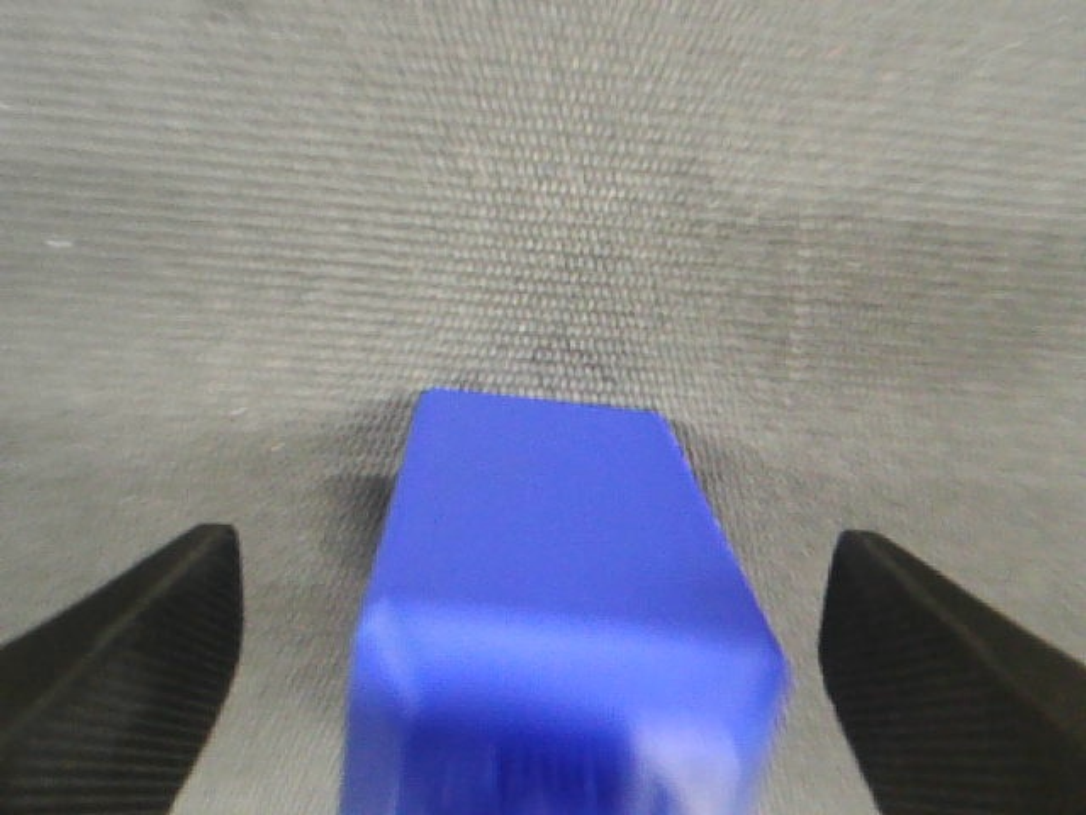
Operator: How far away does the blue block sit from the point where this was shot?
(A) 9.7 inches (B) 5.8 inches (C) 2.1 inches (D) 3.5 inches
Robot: (D) 3.5 inches
